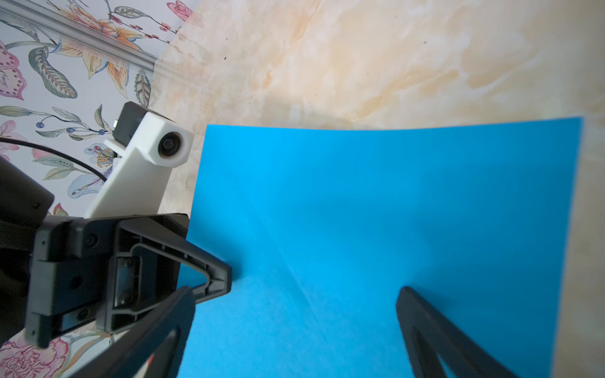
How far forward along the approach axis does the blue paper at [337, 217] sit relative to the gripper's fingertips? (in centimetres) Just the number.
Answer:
3.2
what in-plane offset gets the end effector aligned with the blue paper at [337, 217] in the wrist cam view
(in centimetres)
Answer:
2.1 right, 2.2 up
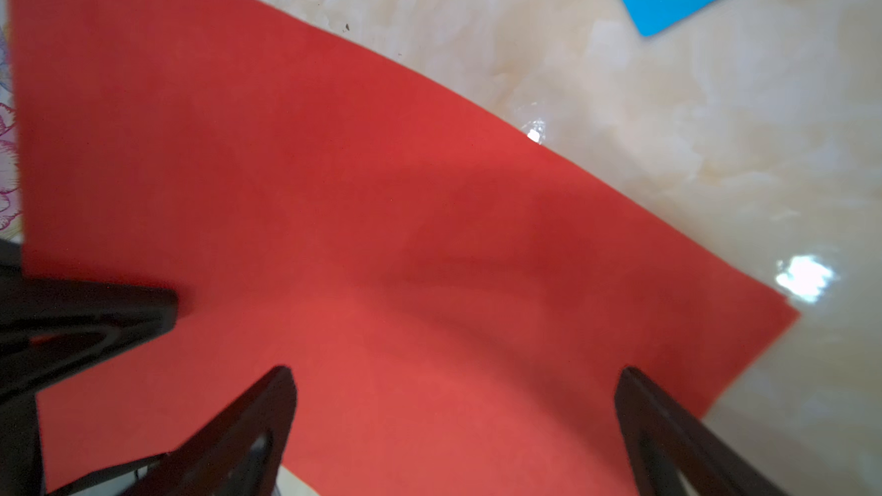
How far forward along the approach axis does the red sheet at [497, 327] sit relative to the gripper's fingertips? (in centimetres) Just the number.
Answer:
3.3
